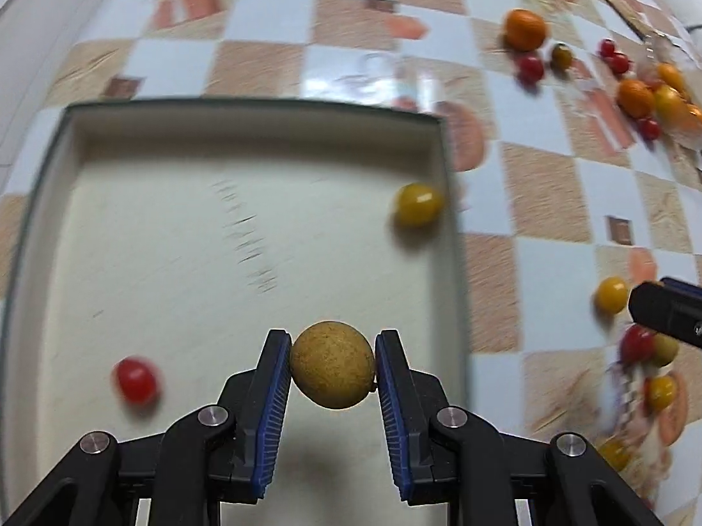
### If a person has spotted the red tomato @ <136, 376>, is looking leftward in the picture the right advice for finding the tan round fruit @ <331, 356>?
No.

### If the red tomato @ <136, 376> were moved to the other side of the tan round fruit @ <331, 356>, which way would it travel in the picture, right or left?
Right.

